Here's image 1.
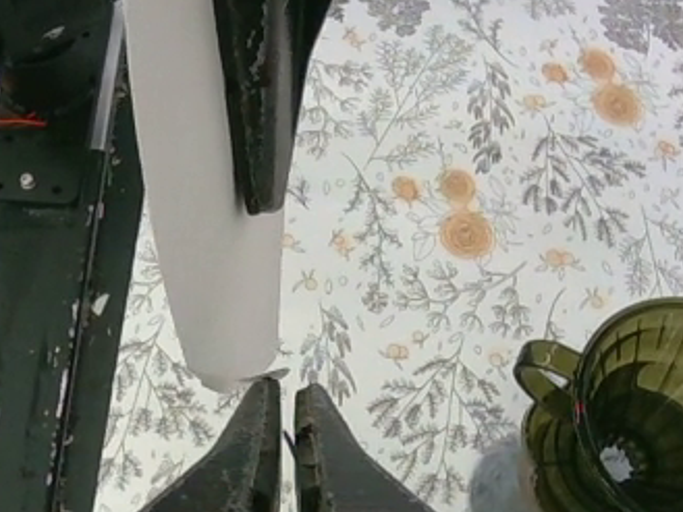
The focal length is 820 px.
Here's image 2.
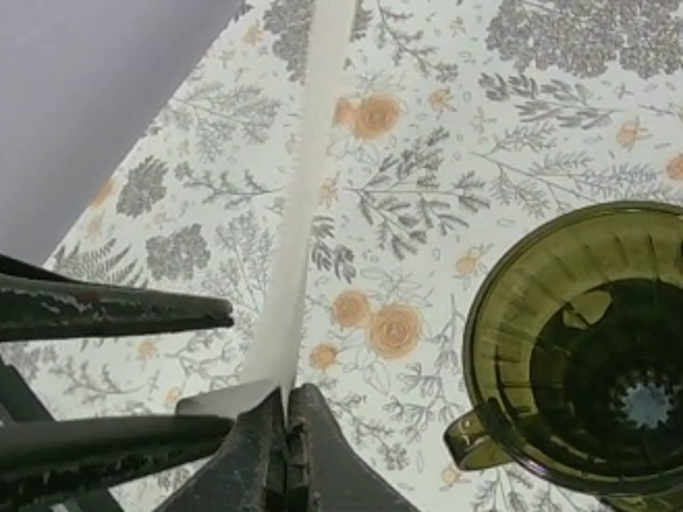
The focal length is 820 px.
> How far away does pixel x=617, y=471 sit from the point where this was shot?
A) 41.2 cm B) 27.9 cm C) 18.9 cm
B) 27.9 cm
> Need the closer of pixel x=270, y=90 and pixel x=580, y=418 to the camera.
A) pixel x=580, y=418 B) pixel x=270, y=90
A) pixel x=580, y=418
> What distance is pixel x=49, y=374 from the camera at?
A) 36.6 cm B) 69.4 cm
B) 69.4 cm
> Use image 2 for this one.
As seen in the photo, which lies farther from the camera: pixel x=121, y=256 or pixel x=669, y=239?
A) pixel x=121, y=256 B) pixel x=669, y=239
A) pixel x=121, y=256
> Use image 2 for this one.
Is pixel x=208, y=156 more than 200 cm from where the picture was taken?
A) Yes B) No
B) No
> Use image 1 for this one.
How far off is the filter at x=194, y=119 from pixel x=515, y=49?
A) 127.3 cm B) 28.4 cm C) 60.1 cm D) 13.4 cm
C) 60.1 cm
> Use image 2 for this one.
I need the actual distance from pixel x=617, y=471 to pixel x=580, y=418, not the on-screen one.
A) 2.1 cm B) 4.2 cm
B) 4.2 cm
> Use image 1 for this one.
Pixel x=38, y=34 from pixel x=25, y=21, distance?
1.2 cm
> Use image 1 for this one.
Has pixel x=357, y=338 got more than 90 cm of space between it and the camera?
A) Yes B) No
B) No
